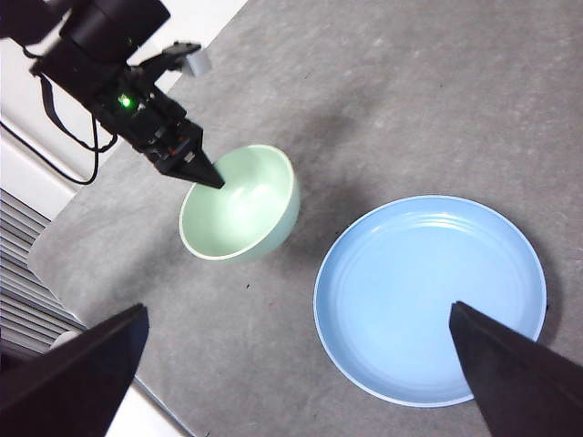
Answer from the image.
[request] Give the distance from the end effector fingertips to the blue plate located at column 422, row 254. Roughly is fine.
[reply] 30 centimeters
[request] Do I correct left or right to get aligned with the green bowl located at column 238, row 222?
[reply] left
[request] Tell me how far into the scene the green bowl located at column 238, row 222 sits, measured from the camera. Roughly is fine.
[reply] 46 centimeters
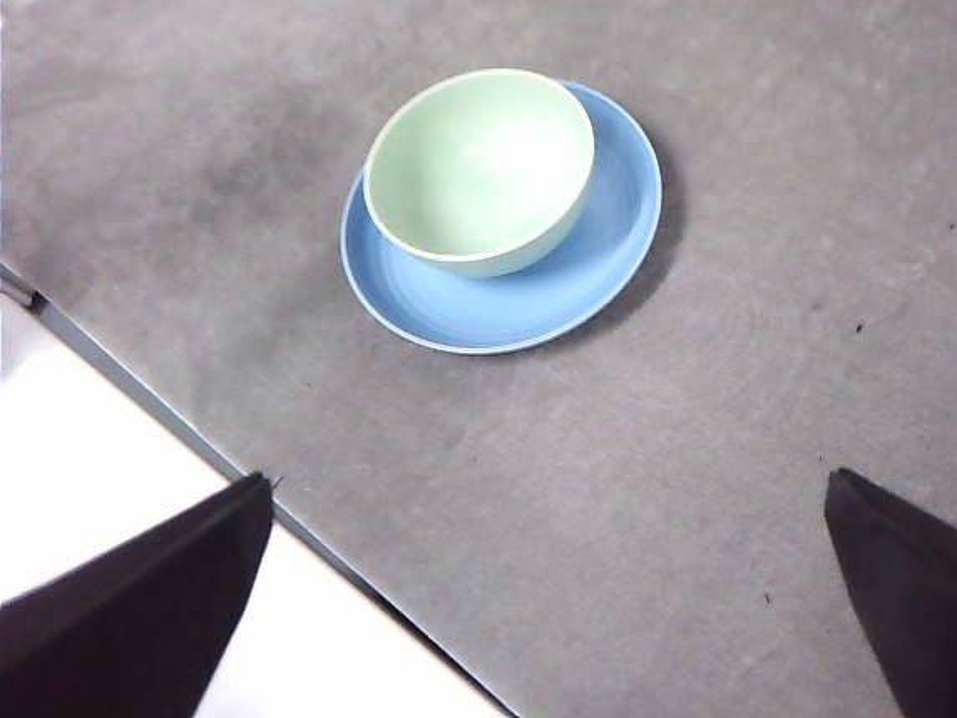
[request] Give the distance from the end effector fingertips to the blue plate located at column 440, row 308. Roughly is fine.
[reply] 34 centimeters
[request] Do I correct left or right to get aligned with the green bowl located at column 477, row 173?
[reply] left
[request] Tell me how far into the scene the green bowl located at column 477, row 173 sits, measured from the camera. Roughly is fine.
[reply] 48 centimeters
